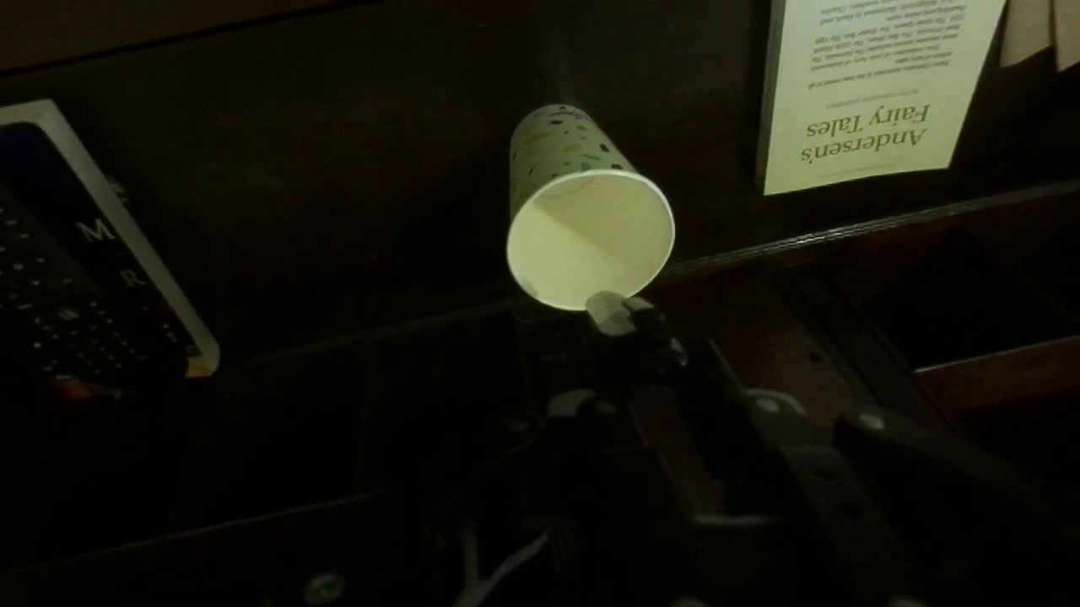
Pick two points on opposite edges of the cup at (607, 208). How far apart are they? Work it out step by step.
Actual size ≈ 8.1 cm
Opposite edges: (511, 206), (671, 210)
Size in pixels = √((671 − 511)² + (210 − 206)²) = 160 px
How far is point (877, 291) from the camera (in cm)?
51.8
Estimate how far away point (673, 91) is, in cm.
38.4
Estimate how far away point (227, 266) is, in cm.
41.6
